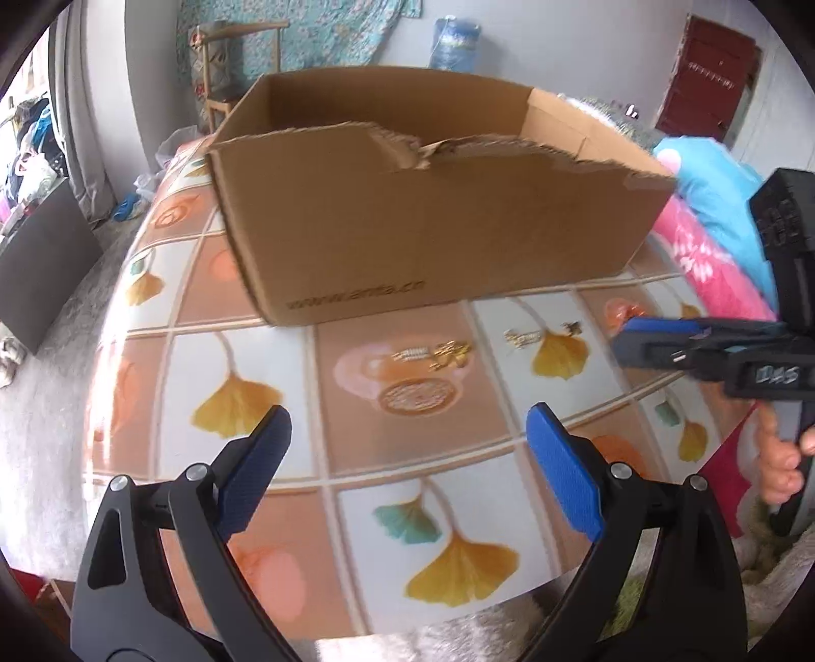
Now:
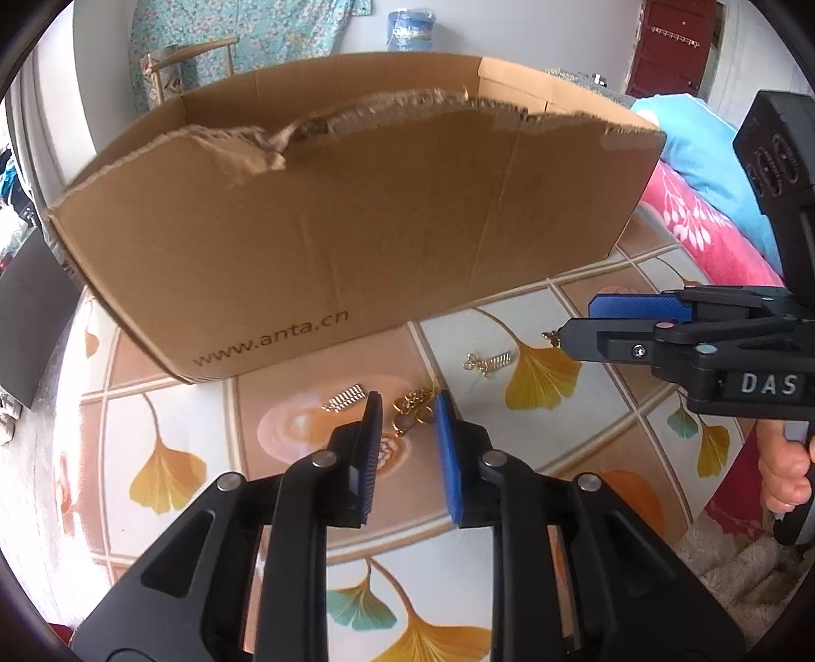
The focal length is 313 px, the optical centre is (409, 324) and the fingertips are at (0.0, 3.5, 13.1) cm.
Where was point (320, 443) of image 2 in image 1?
[391, 382]
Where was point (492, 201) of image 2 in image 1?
[541, 216]
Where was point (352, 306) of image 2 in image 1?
[429, 278]
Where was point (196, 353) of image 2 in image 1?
[293, 296]
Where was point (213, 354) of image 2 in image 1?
[307, 300]
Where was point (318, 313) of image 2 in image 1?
[402, 280]
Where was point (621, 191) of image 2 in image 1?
[635, 222]
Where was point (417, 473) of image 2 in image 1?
[465, 411]
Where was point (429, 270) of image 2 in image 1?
[489, 258]
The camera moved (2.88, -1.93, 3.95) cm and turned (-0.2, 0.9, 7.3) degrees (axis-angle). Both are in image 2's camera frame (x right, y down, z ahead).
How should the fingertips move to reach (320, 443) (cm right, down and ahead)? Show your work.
Same point in image 1: (391, 382)
Lens distortion: too large to triangulate
Estimated depth ≈ 12.1 cm
Right of the camera ≈ -3.7 cm
Down from the camera ≈ 5.0 cm
From the fingertips = (right, down, depth) - fingertips = (-3.7, 5.0, 12.1) - (0.0, 3.5, 13.1) = (-3.7, 1.5, -1.0) cm
If I closed now, would that point be between the fingertips? maybe
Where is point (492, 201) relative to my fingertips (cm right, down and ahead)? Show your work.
Same point in image 1: (541, 216)
Lens distortion: too large to triangulate
Estimated depth ≈ 11.4 cm
Right of the camera ≈ 3.2 cm
Down from the camera ≈ -4.8 cm
From the fingertips = (right, down, depth) - fingertips = (3.2, -4.8, 11.4) - (0.0, 3.5, 13.1) = (3.2, -8.3, -1.7) cm
If I closed now, would that point be between the fingertips? no
